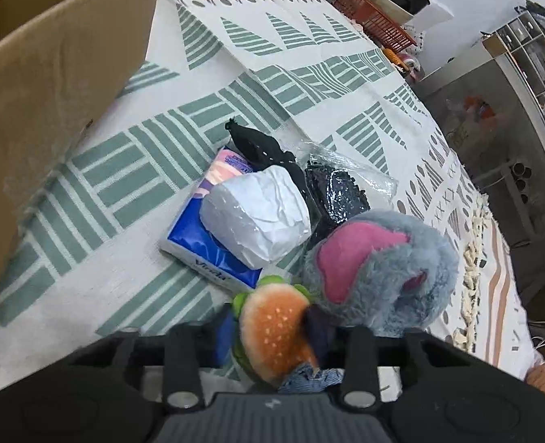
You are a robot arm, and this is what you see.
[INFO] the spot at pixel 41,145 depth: 95 mm
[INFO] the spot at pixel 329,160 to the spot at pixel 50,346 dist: 224 mm
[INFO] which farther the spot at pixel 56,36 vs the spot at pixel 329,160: the spot at pixel 329,160
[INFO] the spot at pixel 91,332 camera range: 112 mm
